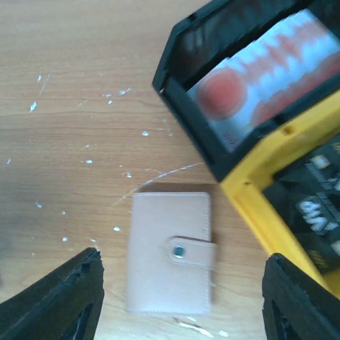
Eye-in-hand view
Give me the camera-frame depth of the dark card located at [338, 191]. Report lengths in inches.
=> ~8.9 inches.
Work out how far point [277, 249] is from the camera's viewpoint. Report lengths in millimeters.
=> ~204 millimeters.
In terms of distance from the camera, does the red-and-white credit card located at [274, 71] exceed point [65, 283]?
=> Yep.
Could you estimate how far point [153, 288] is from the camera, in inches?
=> ~9.5 inches.
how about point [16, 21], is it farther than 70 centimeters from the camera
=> Nope.
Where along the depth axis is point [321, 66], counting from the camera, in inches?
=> ~9.8 inches.
